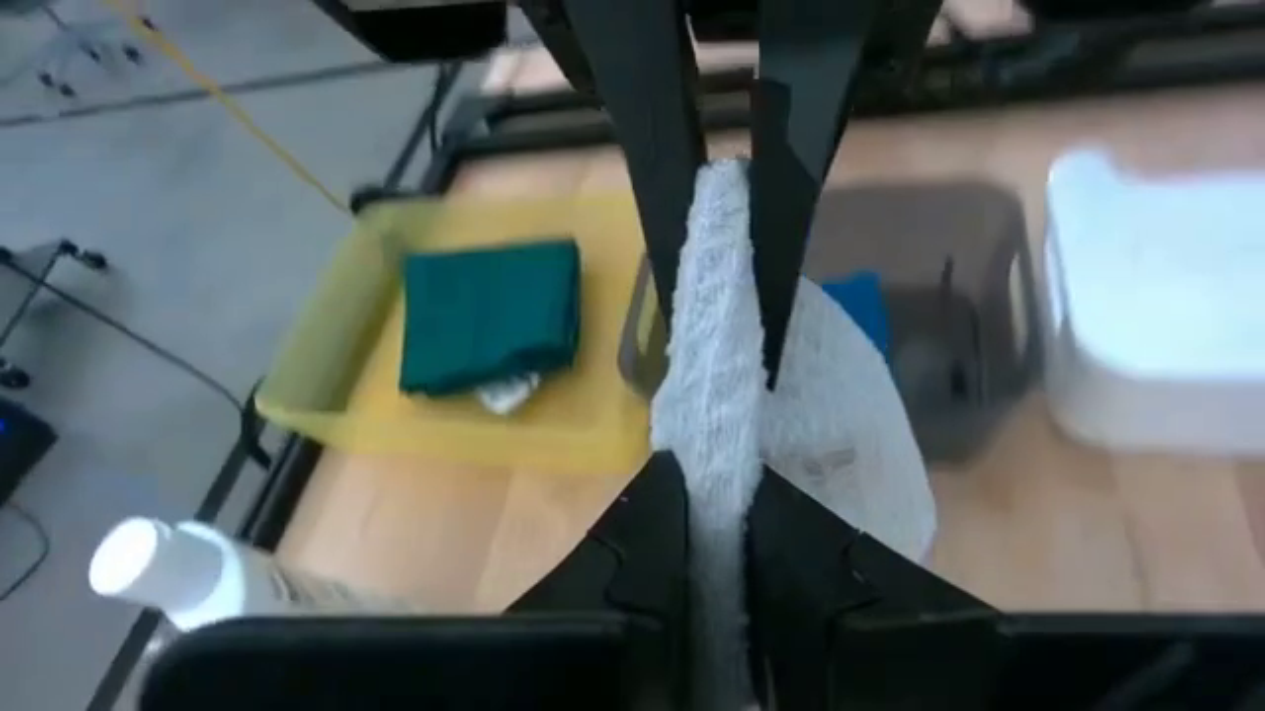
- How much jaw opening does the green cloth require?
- 11.7 cm
